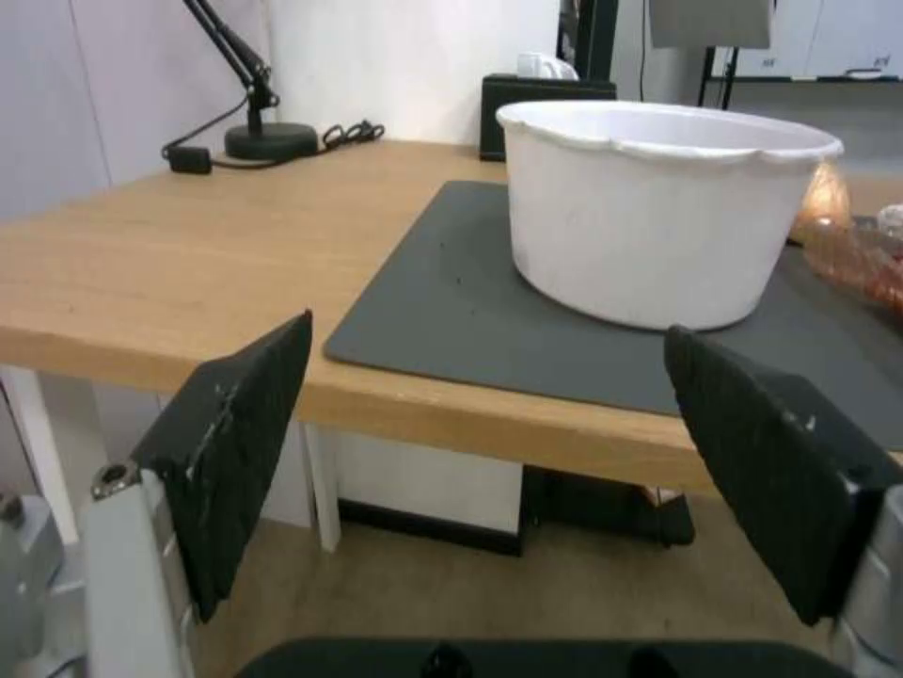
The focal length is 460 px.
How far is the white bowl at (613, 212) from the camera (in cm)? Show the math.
Actual size ≈ 18.0 cm
Endpoints: (509, 205), (789, 226)
Size in pixels = √((789 - 509)² + (226 - 205)²) = 281 px
Depth = focal length × actual size / size in pixels = 460 × 18.0 / 281 = 29.5 cm
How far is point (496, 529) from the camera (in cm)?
117.6
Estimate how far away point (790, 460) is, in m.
0.085
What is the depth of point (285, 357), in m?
0.113
